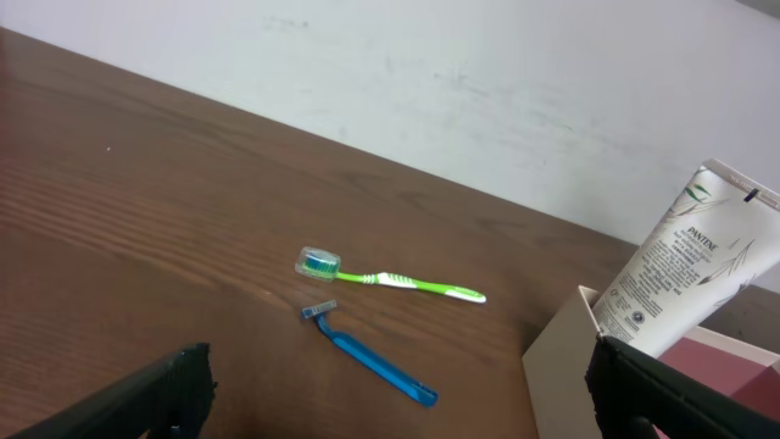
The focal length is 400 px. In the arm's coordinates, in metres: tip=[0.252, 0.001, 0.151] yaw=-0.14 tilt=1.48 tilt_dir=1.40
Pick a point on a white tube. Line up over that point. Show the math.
White tube: pixel (711, 248)
Spot straight below the gripper: below the image
Error right in the image ≈ 0.194 m
Error up in the image ≈ 0.123 m
Image right, in the arm's axes = (cos(yaw), sin(yaw)) = (cos(-0.14), sin(-0.14)) = (0.990, -0.140)
Image up, in the arm's axes = (-sin(yaw), cos(yaw)) = (0.140, 0.990)
Move = error right × image right + error up × image up = 0.194 × (0.990, -0.140) + 0.123 × (0.140, 0.990) = (0.209, 0.095) m
New position = tip + move = (0.252, 0.001) + (0.209, 0.095) = (0.461, 0.096) m
Length of the move = √(0.209² + 0.095²) = 0.230 m
Already lined up (within 0.02 m)? 0.230 ≥ 0.02, so no
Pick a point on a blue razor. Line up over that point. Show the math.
Blue razor: pixel (410, 385)
Spot straight below the gripper: below the image
Error right in the image ≈ 0.070 m
Error up in the image ≈ 0.113 m
Image right, in the arm's axes = (cos(yaw), sin(yaw)) = (cos(-0.14), sin(-0.14)) = (0.990, -0.140)
Image up, in the arm's axes = (-sin(yaw), cos(yaw)) = (0.140, 0.990)
Move = error right × image right + error up × image up = 0.070 × (0.990, -0.140) + 0.113 × (0.140, 0.990) = (0.085, 0.102) m
New position = tip + move = (0.252, 0.001) + (0.085, 0.102) = (0.337, 0.103) m
Length of the move = √(0.085² + 0.102²) = 0.133 m
Already lined up (within 0.02 m)? 0.133 ≥ 0.02, so no
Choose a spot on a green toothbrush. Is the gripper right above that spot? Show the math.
Green toothbrush: pixel (318, 264)
Spot straight below the gripper: below the image
Error right in the image ≈ -0.014 m
Error up in the image ≈ 0.206 m
Image right, in the arm's axes = (cos(yaw), sin(yaw)) = (cos(-0.14), sin(-0.14)) = (0.990, -0.140)
Image up, in the arm's axes = (-sin(yaw), cos(yaw)) = (0.140, 0.990)
Move = error right × image right + error up × image up = -0.014 × (0.990, -0.140) + 0.206 × (0.140, 0.990) = (0.015, 0.206) m
New position = tip + move = (0.252, 0.001) + (0.015, 0.206) = (0.267, 0.207) m
Length of the move = √(0.015² + 0.206²) = 0.207 m
Lined up (within 0.02 m)? 0.207 ≥ 0.02, so no
